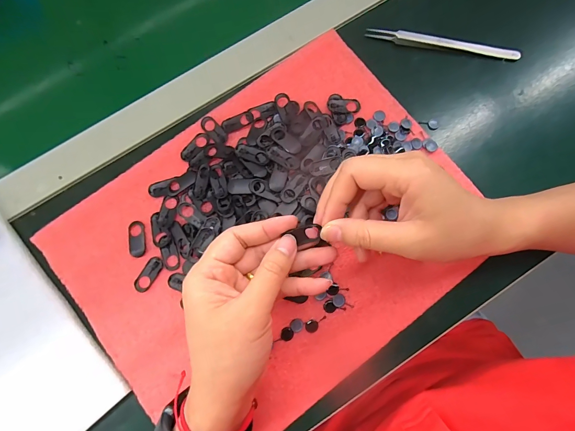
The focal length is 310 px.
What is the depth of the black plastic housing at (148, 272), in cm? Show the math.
Opposite edges: (160, 257), (137, 291)
Real size across the view ≈ 3.5 cm
Size in the image = sqrt((160 - 137)^2 + (291 - 257)^2) = 41 px
Distance = focal length * real size / size in the image = 310 * 3.5 / 41 = 26.5 cm
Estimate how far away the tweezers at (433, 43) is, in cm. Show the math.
Opposite edges: (365, 32), (521, 56)
Real size across the view ≈ 16.0 cm
Size in the image = sqrt((521 - 365)^2 + (56 - 32)^2) = 158 px
Distance = focal length * real size / size in the image = 310 * 16.0 / 158 = 31.4 cm
